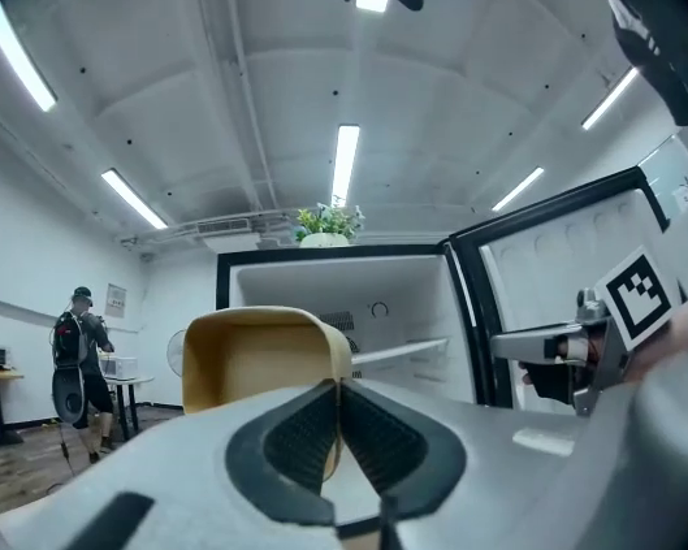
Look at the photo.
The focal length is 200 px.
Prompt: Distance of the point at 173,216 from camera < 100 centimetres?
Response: no

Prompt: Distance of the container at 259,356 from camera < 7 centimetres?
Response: no

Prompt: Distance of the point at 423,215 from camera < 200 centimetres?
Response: no

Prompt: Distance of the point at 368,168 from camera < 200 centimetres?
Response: no

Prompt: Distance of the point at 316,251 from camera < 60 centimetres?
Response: yes

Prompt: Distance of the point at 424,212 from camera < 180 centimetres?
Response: no

